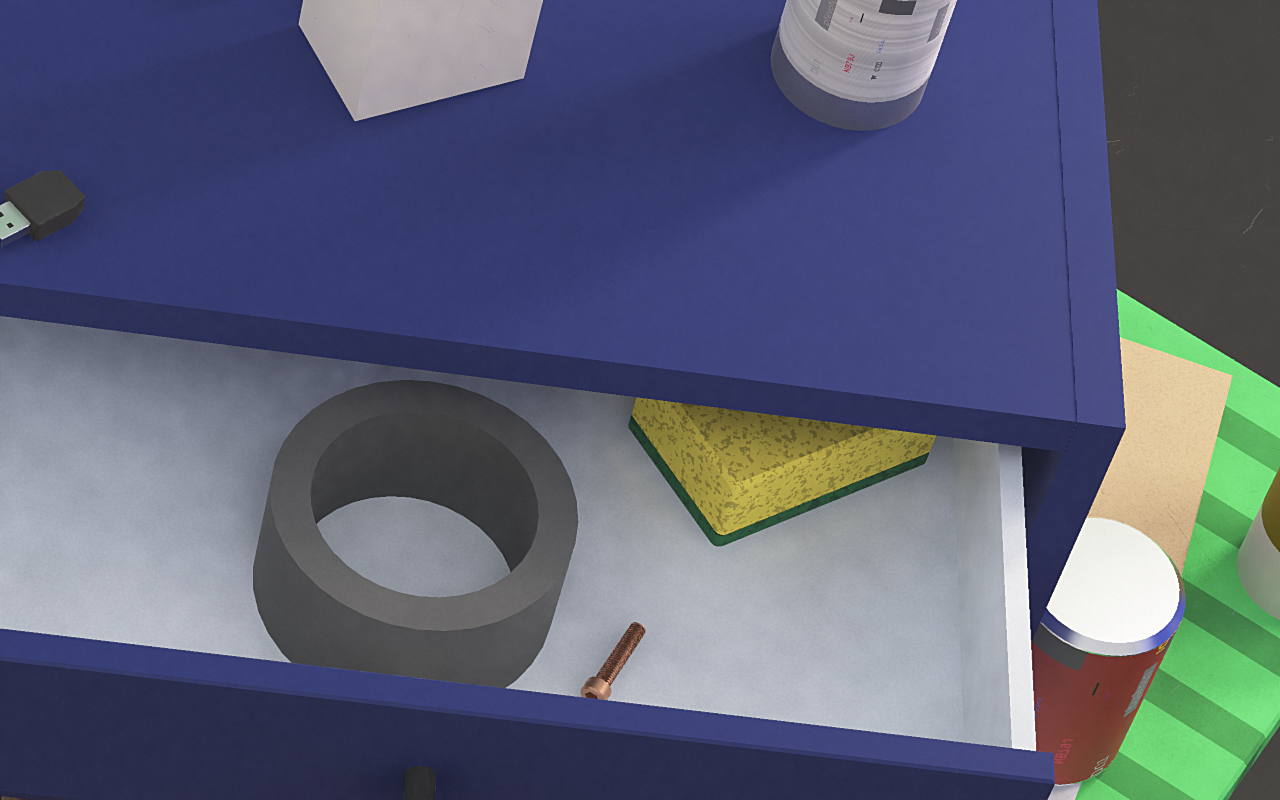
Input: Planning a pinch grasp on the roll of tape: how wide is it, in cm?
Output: My estimate is 10 centimeters.
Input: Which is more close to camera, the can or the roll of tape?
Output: It's the roll of tape.
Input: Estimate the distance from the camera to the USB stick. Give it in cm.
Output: It's about 148 centimeters away.
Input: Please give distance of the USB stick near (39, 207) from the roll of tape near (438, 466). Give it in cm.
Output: 17 centimeters or so.
